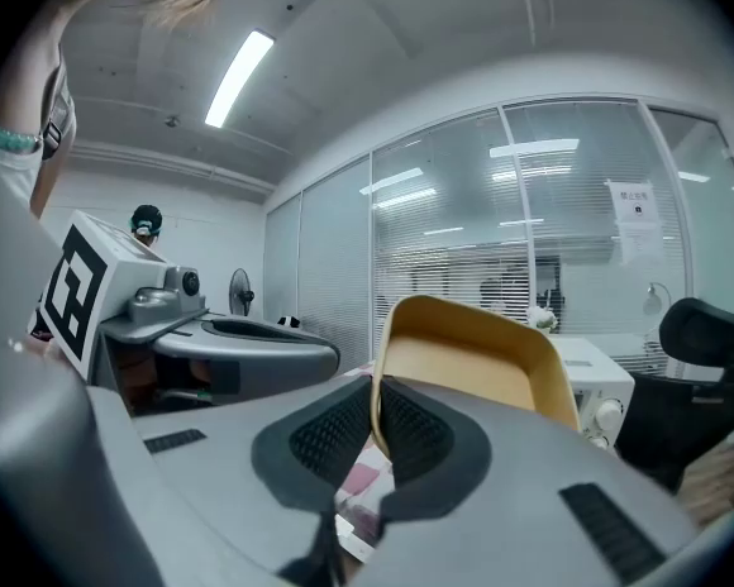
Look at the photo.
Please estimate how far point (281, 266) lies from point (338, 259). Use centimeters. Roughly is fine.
114
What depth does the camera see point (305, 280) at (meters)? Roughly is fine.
2.06
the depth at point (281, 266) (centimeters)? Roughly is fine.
243
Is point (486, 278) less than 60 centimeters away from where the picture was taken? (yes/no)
no
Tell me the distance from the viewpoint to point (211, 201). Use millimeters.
2328
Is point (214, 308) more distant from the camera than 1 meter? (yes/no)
yes
